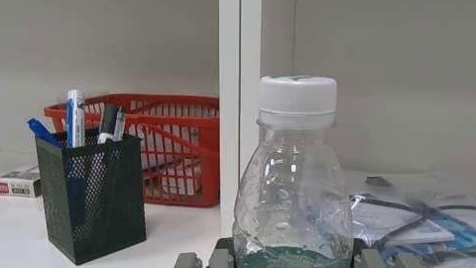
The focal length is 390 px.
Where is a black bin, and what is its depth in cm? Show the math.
Location: (90, 182)
Edge pixels: (44, 201), (142, 190)
Apparent size = √((142 − 44)² + (201 − 190)²) = 99 px
Real size ≈ 9.5 cm
Distance from the camera = focal length × real size / apparent size = 390 × 9.5 / 99 = 37.4 cm
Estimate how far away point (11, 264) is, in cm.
35.0
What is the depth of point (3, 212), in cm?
45.1
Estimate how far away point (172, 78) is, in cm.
60.3
